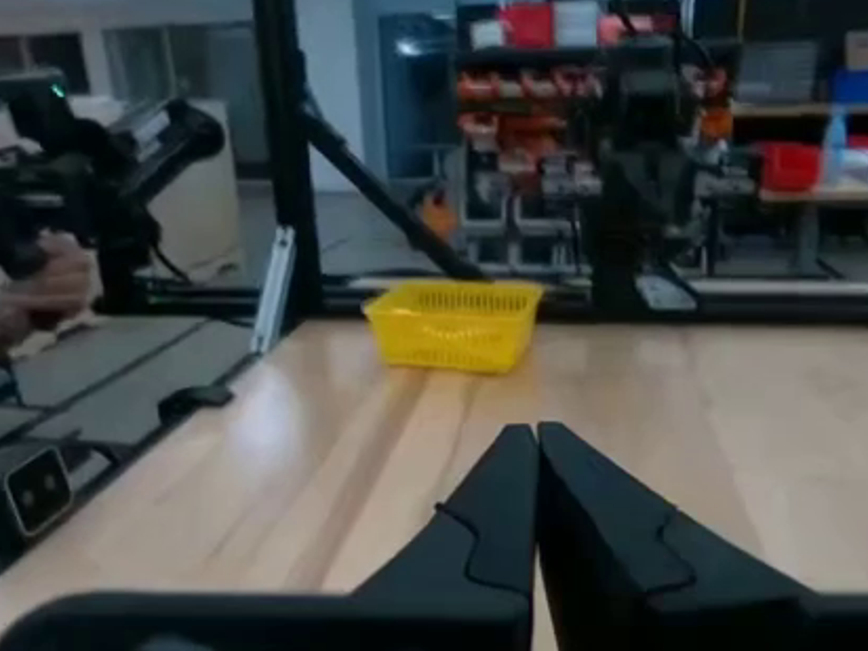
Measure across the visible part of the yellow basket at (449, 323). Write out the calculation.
Physical size ≈ 15.0 cm
Edge pixels: (371, 324), (531, 328)
Size in the image = √((531 - 371)² + (328 - 324)²) = 160 px
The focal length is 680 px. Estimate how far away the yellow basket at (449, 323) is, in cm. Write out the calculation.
Distance from the camera = focal length × physical size / size in the image = 680 × 15.0 / 160 = 63.8 cm
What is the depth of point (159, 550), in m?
0.388
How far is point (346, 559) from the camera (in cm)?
37.7
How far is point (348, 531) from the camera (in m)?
0.403
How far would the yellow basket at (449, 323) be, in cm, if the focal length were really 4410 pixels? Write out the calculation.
Distance from the camera = focal length × physical size / size in the image = 4410 × 15.0 / 160 = 413.4 cm
